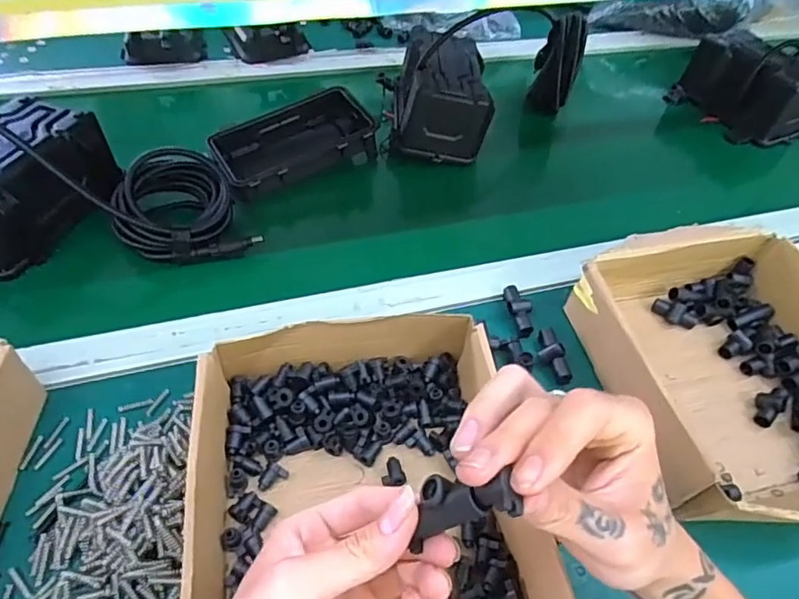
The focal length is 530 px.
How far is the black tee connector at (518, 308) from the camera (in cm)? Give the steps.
Endpoints: (509, 285), (530, 335)
Real size ≈ 5.0 cm
Size in pixels = sqrt((530 - 509)^2 + (335 - 285)^2) = 54 px
Depth = focal length * real size / size in pixels = 530 * 5.0 / 54 = 49.1 cm
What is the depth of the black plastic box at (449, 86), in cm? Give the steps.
Endpoints: (438, 33), (438, 160)
Real size ≈ 15.4 cm
Size in pixels = 160 - 33 = 127 px
Depth = focal length * real size / size in pixels = 530 * 15.4 / 127 = 64.3 cm
